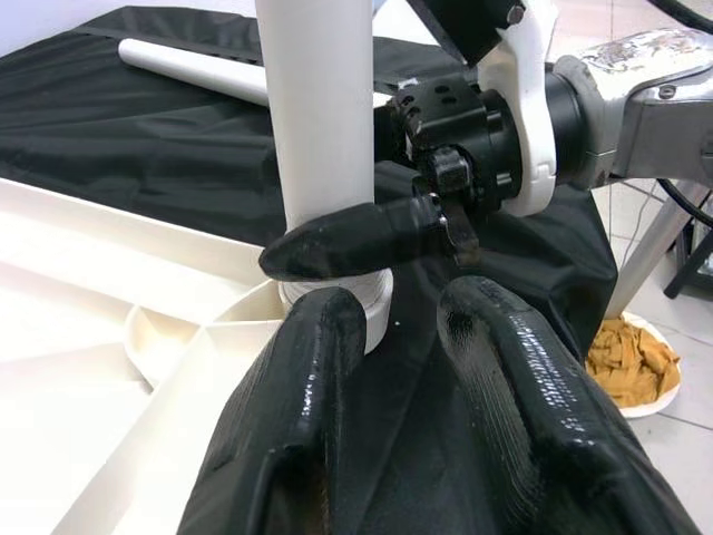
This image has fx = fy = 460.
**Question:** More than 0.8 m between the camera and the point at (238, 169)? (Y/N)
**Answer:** N

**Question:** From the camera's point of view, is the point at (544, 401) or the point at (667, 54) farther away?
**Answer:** the point at (667, 54)

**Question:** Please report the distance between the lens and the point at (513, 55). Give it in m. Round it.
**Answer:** around 0.15 m

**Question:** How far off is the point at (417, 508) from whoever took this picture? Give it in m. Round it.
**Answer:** around 0.18 m

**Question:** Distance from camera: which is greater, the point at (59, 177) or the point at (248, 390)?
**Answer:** the point at (59, 177)

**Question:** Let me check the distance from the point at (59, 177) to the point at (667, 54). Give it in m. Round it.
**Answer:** around 0.38 m

